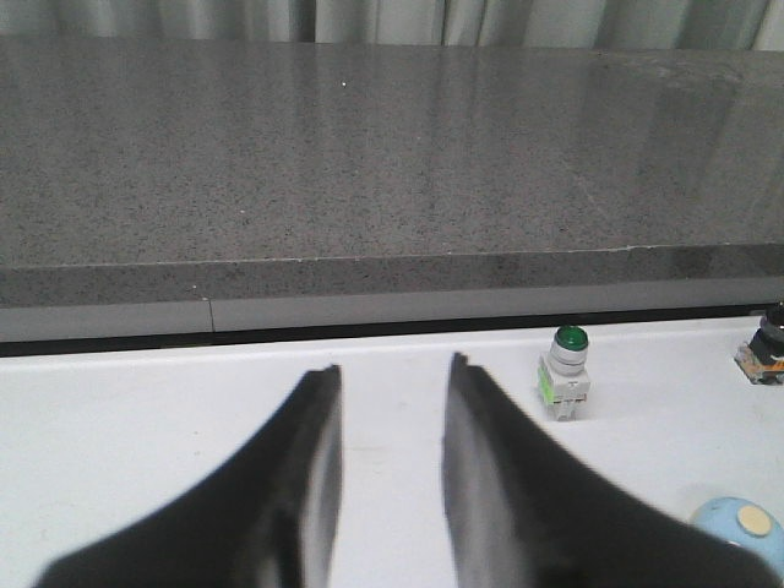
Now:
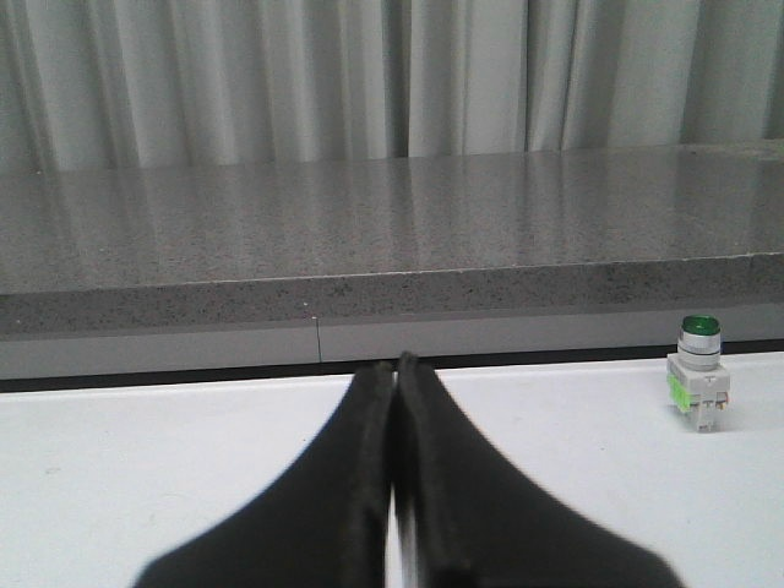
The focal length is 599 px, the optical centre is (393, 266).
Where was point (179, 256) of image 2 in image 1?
[50, 216]
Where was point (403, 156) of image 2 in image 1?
[309, 40]
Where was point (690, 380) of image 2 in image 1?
[555, 384]
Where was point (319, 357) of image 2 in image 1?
[210, 327]
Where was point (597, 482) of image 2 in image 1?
hidden
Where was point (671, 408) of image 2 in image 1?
[538, 393]
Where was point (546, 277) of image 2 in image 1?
[441, 265]
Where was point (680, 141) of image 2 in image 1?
[596, 43]
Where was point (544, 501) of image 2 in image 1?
on the gripper
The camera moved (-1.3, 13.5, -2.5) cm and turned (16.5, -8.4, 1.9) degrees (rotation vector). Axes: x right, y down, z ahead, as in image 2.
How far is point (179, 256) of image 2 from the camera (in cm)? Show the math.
In image 1: (50, 216)
Lens distortion: small
Corrected for the turn = (50, 216) rotated by (-16.5, 8.4, -1.9) degrees = (155, 398)
Disparity in y = 398 - 256 = 142 px
Pixels from centre = 398 - 266 = 132 px
Depth = (focal length * move down - pixels from centre * move ahead) / disparity = (599 * 13.5 - 132 * (-2.5)) / 142 = (8086.5 - (-330)) / 142 = 8416.5 / 142 = 59.3 cm
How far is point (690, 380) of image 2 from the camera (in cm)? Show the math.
In image 1: (555, 384)
Lens distortion: small
Corrected for the turn = (555, 384) rotated by (-16.5, 8.4, -1.9) degrees = (686, 585)
Disparity in y = 585 - 380 = 205 px
Pixels from centre = 585 - 266 = 319 px
Depth = (focal length * move down - pixels from centre * move ahead) / disparity = (599 * 13.5 - 319 * (-2.5)) / 205 = (8086.5 - (-797.5)) / 205 = 8884 / 205 = 43.3 cm
